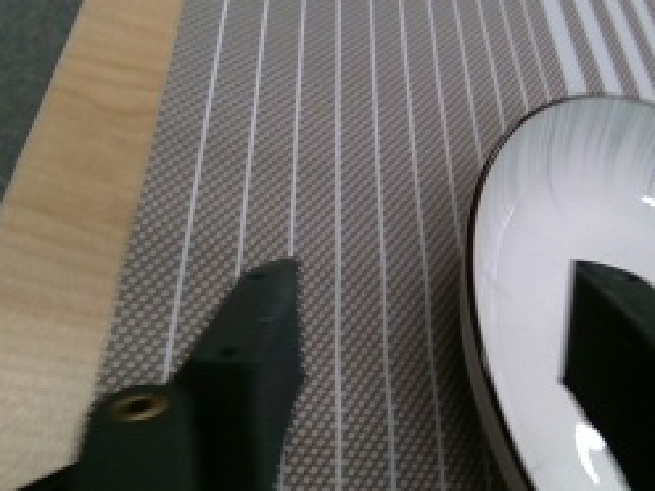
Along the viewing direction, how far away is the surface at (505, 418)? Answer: 95 millimeters.
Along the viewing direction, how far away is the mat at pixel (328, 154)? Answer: 171 millimeters.
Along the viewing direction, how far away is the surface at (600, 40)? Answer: 267 millimeters.
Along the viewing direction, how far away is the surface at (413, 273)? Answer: 157 millimeters.
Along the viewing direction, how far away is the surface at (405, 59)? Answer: 206 millimeters.
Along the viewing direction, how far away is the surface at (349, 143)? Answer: 175 millimeters.
